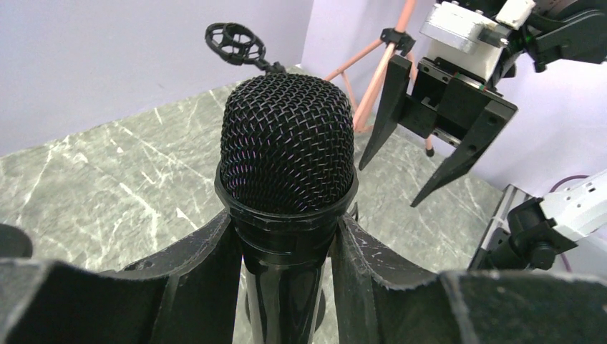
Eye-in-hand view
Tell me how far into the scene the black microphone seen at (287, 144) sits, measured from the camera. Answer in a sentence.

From where the picture was taken, the black microphone seen at (287, 144) is about 3.5 inches away.

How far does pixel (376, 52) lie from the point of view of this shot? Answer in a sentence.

The camera sees pixel (376, 52) at a depth of 33.3 inches.

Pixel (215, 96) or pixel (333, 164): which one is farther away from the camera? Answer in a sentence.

Of the pair pixel (215, 96) and pixel (333, 164), the one farther out is pixel (215, 96).

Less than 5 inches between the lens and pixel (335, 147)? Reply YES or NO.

YES.

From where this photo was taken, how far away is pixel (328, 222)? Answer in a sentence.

Measured from the camera, pixel (328, 222) is 4.1 inches away.

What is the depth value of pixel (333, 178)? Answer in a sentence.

The distance from the camera to pixel (333, 178) is 3.8 inches.

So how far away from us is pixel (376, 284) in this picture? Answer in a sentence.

From where the picture was taken, pixel (376, 284) is about 2.5 inches away.

